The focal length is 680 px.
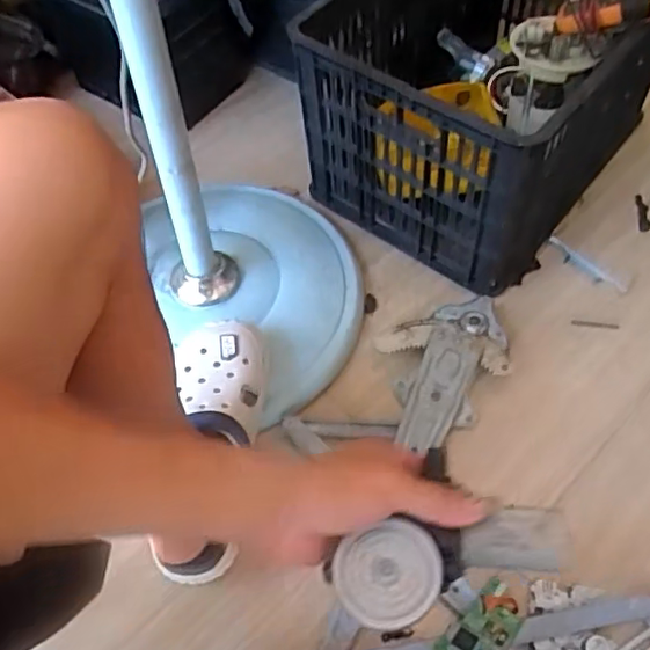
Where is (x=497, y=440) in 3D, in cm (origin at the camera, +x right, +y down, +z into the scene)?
(19.6, 13.1, 77.0)

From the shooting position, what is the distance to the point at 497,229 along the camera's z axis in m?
0.783

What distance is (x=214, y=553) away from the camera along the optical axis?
26.81 inches

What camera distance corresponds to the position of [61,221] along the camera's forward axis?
0.367m

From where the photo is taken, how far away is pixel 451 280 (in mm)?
895

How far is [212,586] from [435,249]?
489 mm

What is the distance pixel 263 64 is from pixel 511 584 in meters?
0.884

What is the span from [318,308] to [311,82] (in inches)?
10.70

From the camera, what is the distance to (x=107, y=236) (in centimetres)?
39.7

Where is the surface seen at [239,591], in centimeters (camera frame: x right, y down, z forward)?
(-8.3, 26.1, 68.5)

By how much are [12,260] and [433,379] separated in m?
0.523

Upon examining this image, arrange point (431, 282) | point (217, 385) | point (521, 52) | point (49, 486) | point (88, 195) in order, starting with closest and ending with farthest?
point (49, 486)
point (88, 195)
point (217, 385)
point (521, 52)
point (431, 282)

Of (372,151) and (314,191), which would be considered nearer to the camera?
(372,151)

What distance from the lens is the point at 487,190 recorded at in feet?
2.412

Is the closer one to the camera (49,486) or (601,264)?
(49,486)

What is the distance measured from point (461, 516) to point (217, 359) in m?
0.397

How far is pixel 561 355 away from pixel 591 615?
0.294 metres

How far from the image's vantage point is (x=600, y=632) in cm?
64.9

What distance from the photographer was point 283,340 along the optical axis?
82.7cm

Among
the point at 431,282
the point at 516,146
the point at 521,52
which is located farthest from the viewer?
the point at 431,282

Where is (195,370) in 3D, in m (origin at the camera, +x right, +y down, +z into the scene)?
(-0.138, 0.047, 0.739)

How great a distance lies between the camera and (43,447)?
0.339 meters

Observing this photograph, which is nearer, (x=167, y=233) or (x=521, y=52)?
(x=521, y=52)
